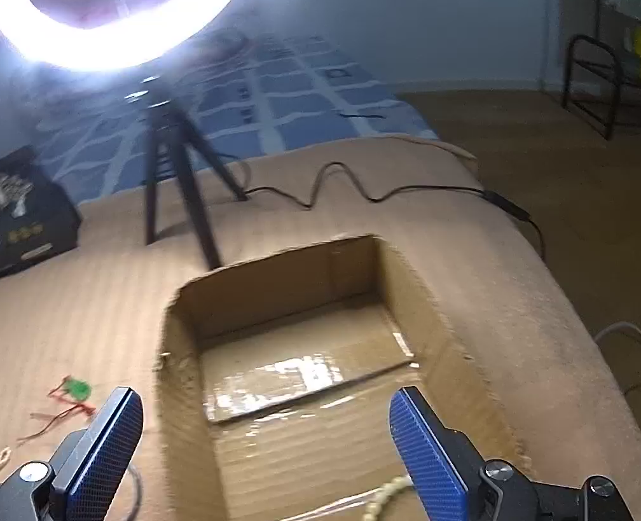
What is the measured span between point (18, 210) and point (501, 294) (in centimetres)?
55.1

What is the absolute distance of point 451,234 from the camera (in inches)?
15.25

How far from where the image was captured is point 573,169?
42.78 inches

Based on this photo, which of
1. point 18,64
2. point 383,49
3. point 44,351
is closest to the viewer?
point 44,351

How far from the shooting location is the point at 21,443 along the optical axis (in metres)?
0.24

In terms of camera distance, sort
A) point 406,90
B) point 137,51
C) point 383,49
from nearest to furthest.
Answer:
point 137,51
point 383,49
point 406,90

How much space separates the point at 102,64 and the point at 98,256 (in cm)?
23.9

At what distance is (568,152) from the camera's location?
1.17m

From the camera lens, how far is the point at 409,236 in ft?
1.28

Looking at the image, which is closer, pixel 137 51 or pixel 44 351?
pixel 137 51

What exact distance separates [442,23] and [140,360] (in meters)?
1.72

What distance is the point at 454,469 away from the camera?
0.257 feet

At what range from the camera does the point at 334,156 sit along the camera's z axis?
523mm

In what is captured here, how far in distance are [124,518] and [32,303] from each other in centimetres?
29.6

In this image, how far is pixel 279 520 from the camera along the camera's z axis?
0.20m

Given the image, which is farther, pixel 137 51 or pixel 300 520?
pixel 137 51

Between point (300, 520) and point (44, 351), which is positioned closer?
point (300, 520)

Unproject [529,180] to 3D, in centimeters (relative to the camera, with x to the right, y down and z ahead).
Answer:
(64.1, -24.7, 105.6)

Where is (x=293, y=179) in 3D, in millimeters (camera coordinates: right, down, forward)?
(-33, -103, 488)

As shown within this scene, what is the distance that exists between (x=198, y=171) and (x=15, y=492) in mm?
530

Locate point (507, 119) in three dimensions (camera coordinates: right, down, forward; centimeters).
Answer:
(76.3, -56.9, 137.9)

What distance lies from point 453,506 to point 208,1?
332 mm

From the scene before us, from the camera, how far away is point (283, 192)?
470 mm
